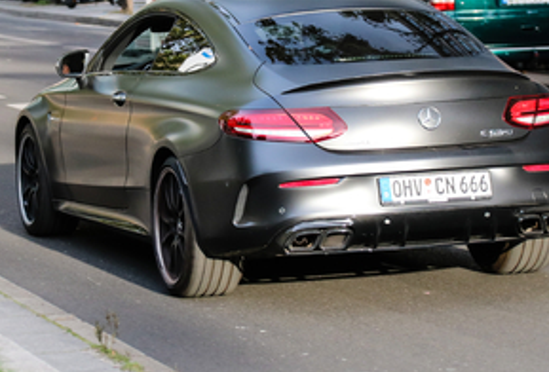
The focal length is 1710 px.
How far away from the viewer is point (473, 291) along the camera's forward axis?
7.81 metres

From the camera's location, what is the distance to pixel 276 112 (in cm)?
722

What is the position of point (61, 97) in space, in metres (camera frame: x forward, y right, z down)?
(9.30, -1.16, -0.48)

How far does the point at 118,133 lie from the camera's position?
838 cm

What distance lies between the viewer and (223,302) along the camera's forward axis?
772cm

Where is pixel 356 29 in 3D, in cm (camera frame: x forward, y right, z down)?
(785, 38, -72)

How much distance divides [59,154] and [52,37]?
18499mm

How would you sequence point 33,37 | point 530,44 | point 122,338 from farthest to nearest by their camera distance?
1. point 33,37
2. point 530,44
3. point 122,338

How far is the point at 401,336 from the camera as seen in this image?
695 cm

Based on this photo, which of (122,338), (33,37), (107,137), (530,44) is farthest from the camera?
(33,37)

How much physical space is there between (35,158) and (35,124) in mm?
197

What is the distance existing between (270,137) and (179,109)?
28.7 inches

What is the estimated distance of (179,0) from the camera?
27.9 feet

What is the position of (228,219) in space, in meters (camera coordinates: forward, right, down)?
(7.25, -0.19, 0.14)

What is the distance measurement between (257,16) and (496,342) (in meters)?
2.05

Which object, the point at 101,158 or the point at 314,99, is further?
the point at 101,158

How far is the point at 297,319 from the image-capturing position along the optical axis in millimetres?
7321

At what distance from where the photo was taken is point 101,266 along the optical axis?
28.9ft

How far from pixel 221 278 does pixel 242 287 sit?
403mm

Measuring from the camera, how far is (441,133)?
729 cm

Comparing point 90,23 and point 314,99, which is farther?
point 90,23

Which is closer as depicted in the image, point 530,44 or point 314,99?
point 314,99

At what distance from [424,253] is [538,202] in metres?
1.39
